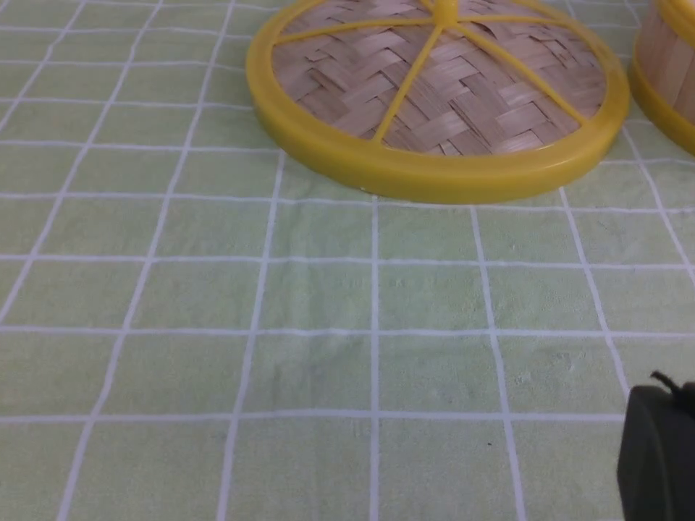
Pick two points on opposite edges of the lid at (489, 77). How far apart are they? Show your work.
True size ≈ 18.5 cm
Edges: (276, 77), (605, 77)
Size in pixels = 605 - 276 = 329 px
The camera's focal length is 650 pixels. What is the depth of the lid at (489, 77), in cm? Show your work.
Distance = focal length · true size / size in pixels = 650 · 18.5 / 329 = 36.6 cm
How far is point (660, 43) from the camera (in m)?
0.367
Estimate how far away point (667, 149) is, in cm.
36.6
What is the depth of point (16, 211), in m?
0.295
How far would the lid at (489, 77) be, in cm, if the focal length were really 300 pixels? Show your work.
Distance = focal length · true size / size in pixels = 300 · 18.5 / 329 = 16.9 cm
